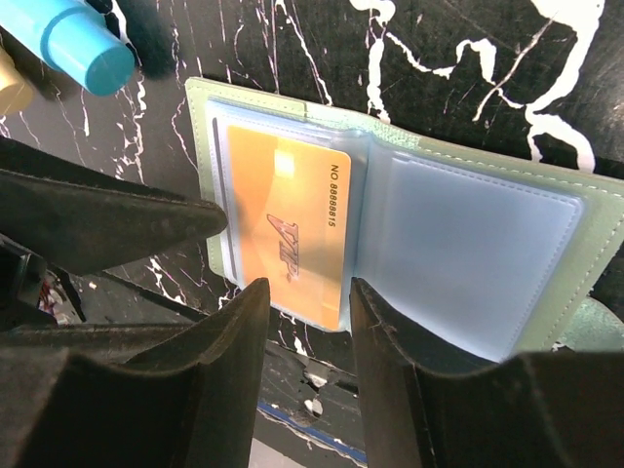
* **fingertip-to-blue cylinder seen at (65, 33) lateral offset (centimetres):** left by 9.6
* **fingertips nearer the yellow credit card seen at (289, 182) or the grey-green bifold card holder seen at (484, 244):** yellow credit card
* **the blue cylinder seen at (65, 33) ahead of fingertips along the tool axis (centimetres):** 7.5
